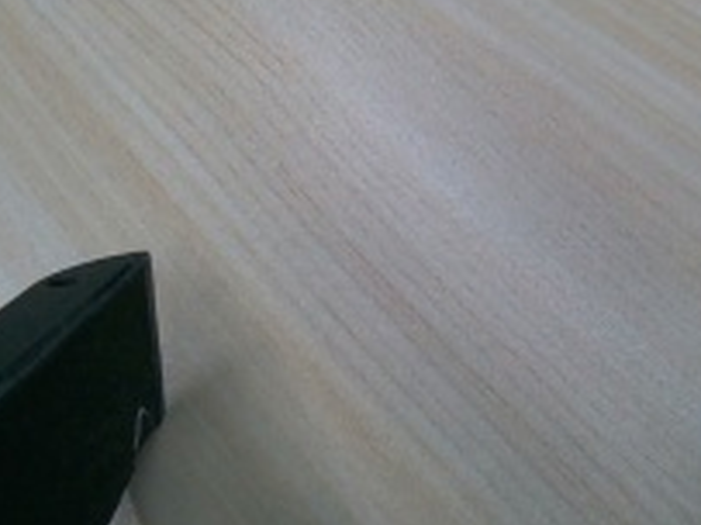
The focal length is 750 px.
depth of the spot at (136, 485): 99 mm
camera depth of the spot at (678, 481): 91 mm
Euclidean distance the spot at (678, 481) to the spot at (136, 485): 68 mm
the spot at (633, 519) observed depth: 90 mm
